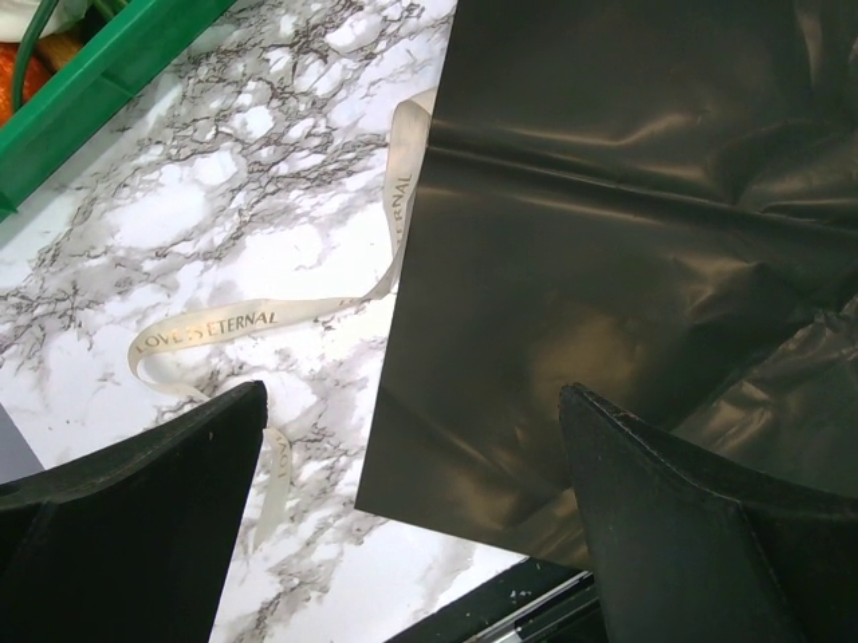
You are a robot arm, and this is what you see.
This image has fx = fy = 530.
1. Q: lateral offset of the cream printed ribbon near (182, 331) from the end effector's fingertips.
6.9 inches to the left
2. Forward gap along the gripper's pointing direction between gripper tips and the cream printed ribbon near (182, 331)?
approximately 6.4 inches
